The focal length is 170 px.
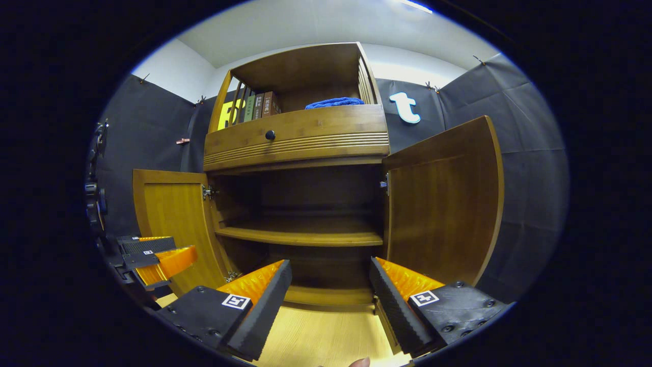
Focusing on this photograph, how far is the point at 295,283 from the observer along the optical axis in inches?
22.75

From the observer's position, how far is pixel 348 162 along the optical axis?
372 mm

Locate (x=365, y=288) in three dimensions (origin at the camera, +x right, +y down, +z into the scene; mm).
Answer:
(150, 448, 516)

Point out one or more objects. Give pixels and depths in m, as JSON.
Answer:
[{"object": "shelf", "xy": [300, 235], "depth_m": 0.458}]

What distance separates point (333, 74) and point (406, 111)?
1.885 ft

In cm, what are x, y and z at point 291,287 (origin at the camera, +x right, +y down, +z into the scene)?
(-14.7, 46.7, 54.4)

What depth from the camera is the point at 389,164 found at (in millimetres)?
326

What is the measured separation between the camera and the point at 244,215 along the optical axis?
646 mm

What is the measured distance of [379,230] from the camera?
1.505 ft

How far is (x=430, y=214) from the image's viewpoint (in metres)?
0.18

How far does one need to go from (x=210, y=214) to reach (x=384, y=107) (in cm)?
113.7

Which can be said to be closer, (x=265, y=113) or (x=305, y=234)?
(x=305, y=234)

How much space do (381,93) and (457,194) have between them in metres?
1.14

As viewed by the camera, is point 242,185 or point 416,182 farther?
point 242,185

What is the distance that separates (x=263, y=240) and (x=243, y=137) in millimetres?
338

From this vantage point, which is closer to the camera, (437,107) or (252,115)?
(252,115)

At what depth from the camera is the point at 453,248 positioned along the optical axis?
0.12m

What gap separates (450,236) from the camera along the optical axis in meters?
0.13
